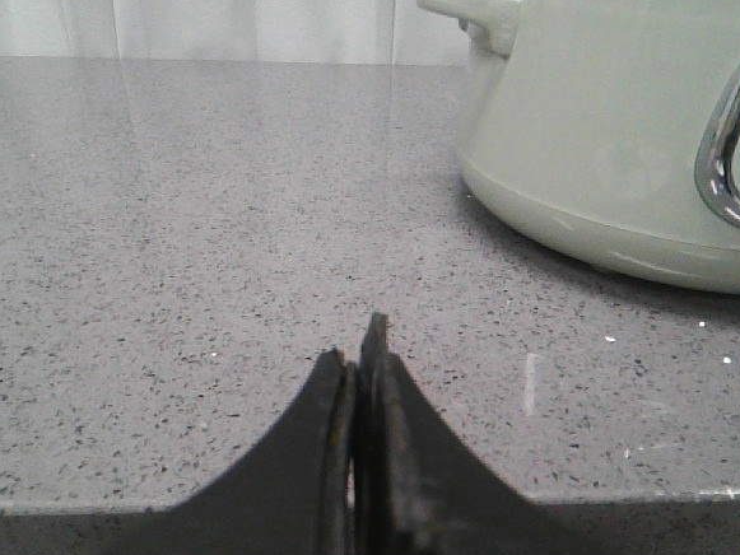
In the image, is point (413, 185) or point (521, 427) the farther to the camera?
point (413, 185)

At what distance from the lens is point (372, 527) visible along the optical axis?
93 mm

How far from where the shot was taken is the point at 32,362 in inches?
9.32

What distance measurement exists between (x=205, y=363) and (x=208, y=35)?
591 mm

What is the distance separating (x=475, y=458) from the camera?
0.272 feet

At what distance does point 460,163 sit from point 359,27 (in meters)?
0.444

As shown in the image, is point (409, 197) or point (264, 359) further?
point (409, 197)

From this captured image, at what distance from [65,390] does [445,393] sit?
134 millimetres

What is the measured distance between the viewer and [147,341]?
24.9 cm

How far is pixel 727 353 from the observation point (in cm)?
25.2

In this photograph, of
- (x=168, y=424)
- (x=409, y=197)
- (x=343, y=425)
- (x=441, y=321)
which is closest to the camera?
(x=343, y=425)

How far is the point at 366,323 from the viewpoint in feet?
0.864

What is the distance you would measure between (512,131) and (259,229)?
0.143 metres

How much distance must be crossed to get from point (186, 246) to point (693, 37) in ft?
0.796

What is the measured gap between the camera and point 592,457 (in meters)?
0.202

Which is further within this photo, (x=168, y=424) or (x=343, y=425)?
(x=168, y=424)

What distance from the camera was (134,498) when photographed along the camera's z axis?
0.184 meters

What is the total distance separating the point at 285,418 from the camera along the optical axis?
94mm

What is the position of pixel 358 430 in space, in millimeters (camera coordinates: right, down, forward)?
(-2, 29, 118)

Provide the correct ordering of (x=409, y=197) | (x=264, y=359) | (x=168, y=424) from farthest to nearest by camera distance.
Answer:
1. (x=409, y=197)
2. (x=264, y=359)
3. (x=168, y=424)

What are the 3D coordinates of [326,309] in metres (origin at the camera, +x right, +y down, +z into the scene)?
(-0.019, 0.014, 0.272)

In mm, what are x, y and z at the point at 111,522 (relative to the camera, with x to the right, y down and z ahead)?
(-73, 69, 181)

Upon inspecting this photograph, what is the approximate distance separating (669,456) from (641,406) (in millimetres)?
23
